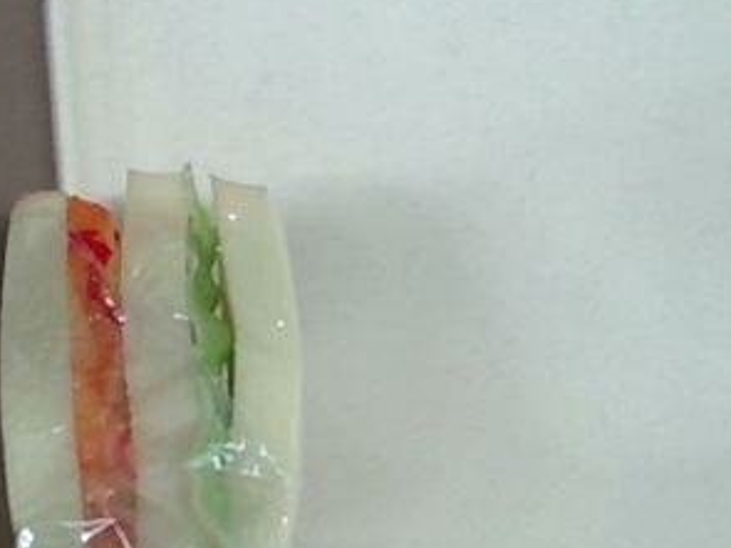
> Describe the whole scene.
A layered sandwich in shiny clear wrap is at the lower left, cut off by the bottom of the frame. It has three pale slices with an orange-red filling and a green filling between them. The rest of the view is mostly a plain whitish surface, with a brownish-grey strip at the upper left edge.
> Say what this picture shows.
A sandwich in clear plastic wrap, with orange-red and green fillings between pale slices, sits at the left of a plain whitish surface.
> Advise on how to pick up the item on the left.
Grip it gently across its outer slices so the soft layers aren't crushed.
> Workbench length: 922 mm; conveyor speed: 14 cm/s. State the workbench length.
922 mm
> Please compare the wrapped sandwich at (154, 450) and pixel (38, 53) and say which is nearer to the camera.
The wrapped sandwich at (154, 450).
